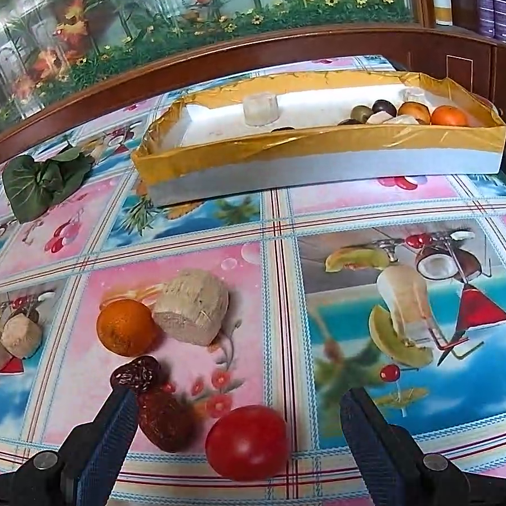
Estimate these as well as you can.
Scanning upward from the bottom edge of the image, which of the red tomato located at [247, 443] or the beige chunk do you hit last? The beige chunk.
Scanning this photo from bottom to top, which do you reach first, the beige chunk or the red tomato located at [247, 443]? The red tomato.
